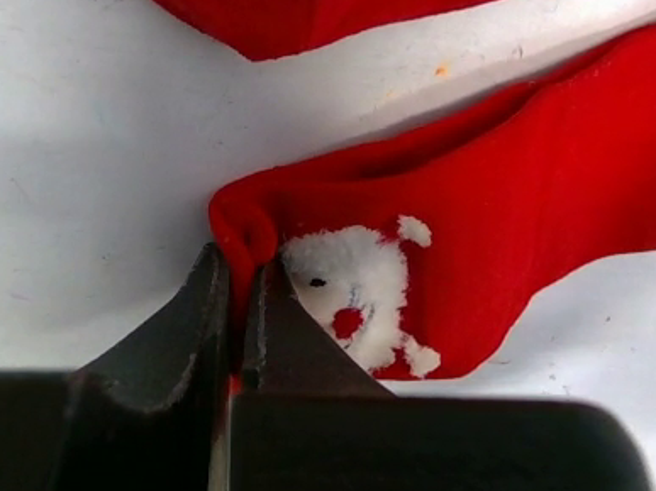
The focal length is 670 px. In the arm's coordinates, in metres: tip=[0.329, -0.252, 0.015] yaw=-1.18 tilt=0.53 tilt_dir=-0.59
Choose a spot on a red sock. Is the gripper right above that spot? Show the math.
Red sock: pixel (550, 197)
Going straight down, the gripper lands at: (238, 244)
Gap right in the picture ≈ 0.083 m
Gap up in the picture ≈ -0.002 m
Picture right, in the arm's axes = (cos(yaw), sin(yaw)) = (cos(-1.18), sin(-1.18)) = (0.381, -0.925)
Picture up, in the arm's axes = (-sin(yaw), cos(yaw)) = (0.925, 0.381)
Move = gap right · picture right + gap up · picture up = 0.083 · (0.381, -0.925) + (-0.002) · (0.925, 0.381) = (0.030, -0.078) m
New position = tip + move = (0.329, -0.252) + (0.030, -0.078) = (0.359, -0.330) m
Distance to move = √(0.030² + (-0.078)²) = 0.084 m
Lined up (within 0.02 m)? 0.084 ≥ 0.02, so no
